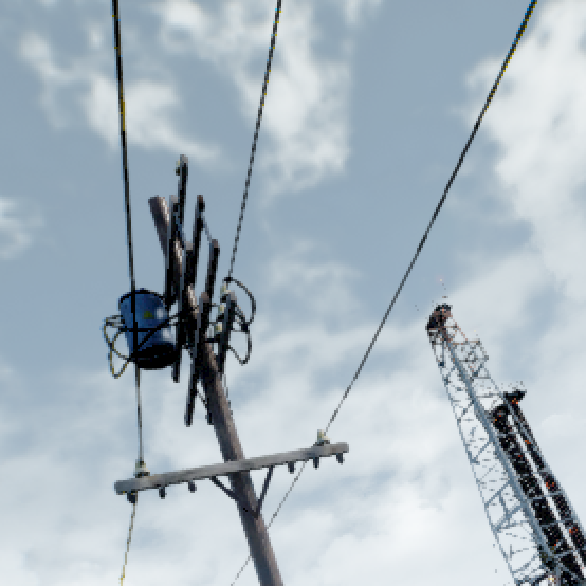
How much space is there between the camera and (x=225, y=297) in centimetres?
716

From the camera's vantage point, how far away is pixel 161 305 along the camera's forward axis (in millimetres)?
8693

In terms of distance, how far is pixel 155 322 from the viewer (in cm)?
841

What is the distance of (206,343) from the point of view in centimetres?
796

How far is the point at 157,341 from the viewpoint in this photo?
27.0ft

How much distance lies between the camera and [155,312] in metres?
8.52

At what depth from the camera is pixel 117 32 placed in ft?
11.4
